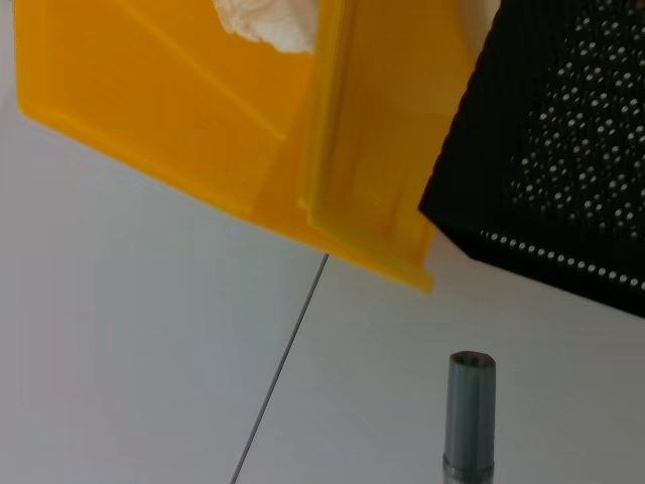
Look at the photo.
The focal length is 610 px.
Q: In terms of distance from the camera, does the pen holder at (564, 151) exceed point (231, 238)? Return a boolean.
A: false
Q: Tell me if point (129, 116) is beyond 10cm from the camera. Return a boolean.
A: true
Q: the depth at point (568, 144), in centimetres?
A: The depth is 14.7cm.
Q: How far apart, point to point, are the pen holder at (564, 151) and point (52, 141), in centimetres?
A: Straight line: 54.9cm.
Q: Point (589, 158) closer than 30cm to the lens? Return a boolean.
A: true
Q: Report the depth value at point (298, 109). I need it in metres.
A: 0.405m, roughly.
